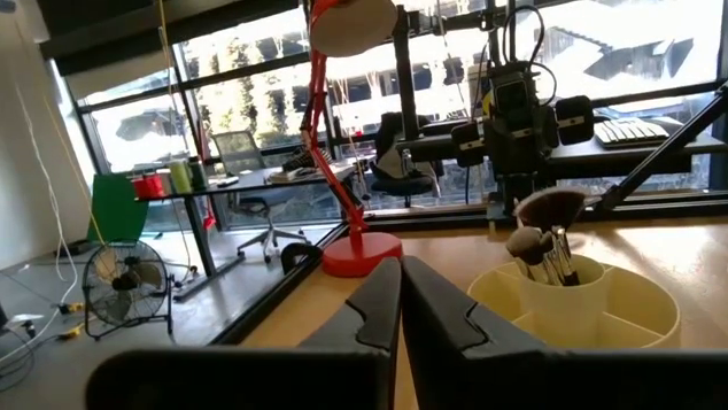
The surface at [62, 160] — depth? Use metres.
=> Approx. 4.178 metres.
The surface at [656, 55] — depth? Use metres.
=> Approx. 2.685 metres.
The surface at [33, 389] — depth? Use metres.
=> Approx. 1.995 metres.
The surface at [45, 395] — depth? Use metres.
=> Approx. 1.933 metres.
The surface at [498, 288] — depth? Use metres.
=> Approx. 0.362 metres.
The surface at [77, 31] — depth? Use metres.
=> Approx. 3.935 metres.
